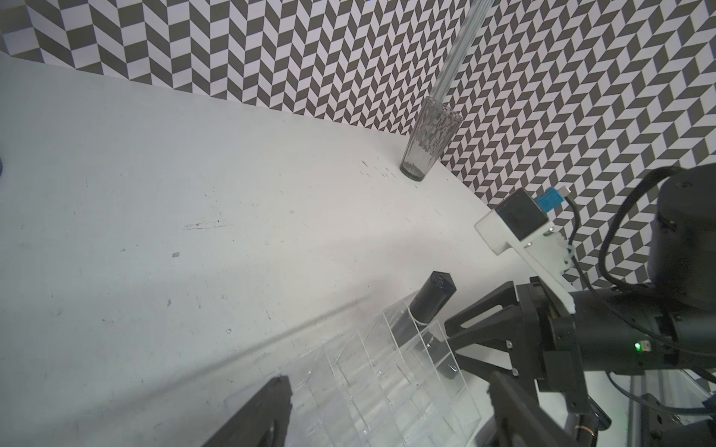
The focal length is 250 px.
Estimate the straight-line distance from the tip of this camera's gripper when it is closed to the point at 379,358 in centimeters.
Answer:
14.8

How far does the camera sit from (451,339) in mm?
229

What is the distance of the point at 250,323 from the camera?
206mm

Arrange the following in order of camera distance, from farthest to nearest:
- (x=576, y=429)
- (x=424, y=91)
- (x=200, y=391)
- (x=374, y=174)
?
1. (x=424, y=91)
2. (x=374, y=174)
3. (x=576, y=429)
4. (x=200, y=391)

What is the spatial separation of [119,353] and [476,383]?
0.30 meters

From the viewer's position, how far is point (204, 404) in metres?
0.16

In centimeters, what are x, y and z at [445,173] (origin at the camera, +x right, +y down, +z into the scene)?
(19.1, -17.2, 71.2)

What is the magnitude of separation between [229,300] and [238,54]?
1.358 feet

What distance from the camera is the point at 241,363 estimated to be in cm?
18.4

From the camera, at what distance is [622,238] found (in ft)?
1.69

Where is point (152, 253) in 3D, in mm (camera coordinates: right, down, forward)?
(-192, 12, 212)

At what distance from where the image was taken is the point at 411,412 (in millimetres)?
212

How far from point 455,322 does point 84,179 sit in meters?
0.37

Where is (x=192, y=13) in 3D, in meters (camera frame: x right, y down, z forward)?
(-0.268, -0.305, 0.362)

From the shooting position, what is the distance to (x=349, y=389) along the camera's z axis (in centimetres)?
20.4

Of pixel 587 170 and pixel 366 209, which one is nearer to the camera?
pixel 366 209

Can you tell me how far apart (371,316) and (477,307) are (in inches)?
4.15

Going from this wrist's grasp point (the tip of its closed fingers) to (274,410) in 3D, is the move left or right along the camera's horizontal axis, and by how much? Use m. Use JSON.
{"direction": "left", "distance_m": 0.033}

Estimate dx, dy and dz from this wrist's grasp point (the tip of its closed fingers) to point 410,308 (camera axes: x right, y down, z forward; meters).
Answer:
(0.026, 0.002, 0.106)

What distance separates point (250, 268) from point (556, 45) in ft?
2.35

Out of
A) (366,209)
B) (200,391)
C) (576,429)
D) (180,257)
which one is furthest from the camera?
(366,209)

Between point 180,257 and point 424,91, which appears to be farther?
point 424,91

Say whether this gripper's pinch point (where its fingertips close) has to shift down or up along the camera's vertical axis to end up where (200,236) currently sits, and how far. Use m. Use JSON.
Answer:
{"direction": "up", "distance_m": 0.052}

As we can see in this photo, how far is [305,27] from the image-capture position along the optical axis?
0.45m

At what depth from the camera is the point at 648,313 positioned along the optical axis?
17.2 cm

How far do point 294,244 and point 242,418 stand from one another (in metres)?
0.23

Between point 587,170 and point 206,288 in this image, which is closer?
point 206,288
